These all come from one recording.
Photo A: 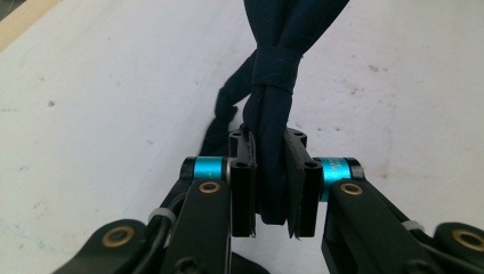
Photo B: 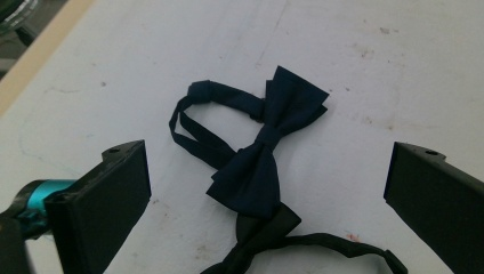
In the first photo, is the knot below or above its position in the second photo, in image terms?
Above

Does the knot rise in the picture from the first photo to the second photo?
No

